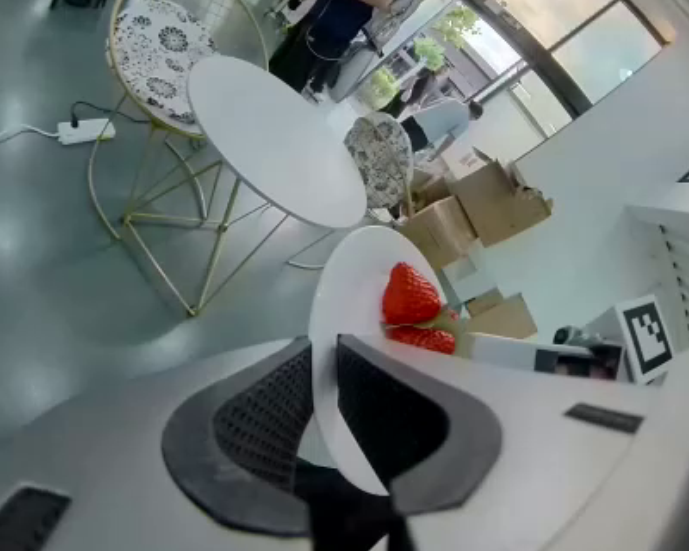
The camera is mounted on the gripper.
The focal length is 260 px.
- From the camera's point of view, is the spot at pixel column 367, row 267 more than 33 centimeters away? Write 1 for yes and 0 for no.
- 0
